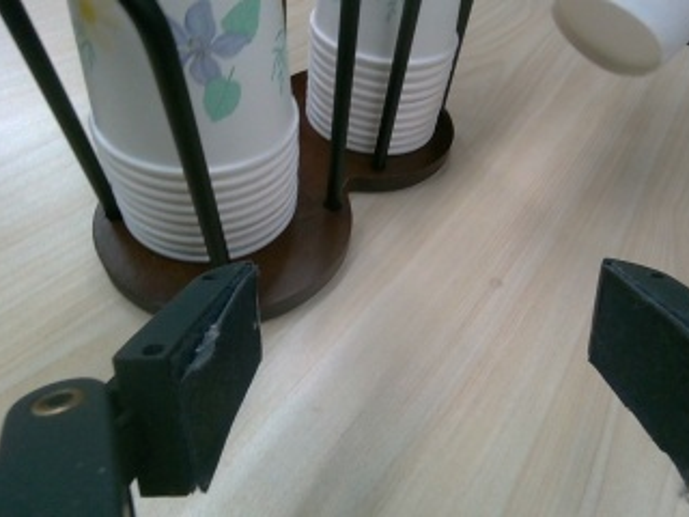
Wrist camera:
what is distance of the spot at column 636, row 408 to the camera
Measure in centimetres.

8.0 centimeters.

what is distance of the spot at column 287, row 143 to the camera
Measure in centimetres.

17.3 centimeters.

what is distance of the dark round-based cup holder located at column 291, row 253 to the camera
Measure in centimetres.

19.8 centimeters.

what is distance of the spot at column 481, row 313 to the camera
Measure in centimetres.

20.0 centimeters.

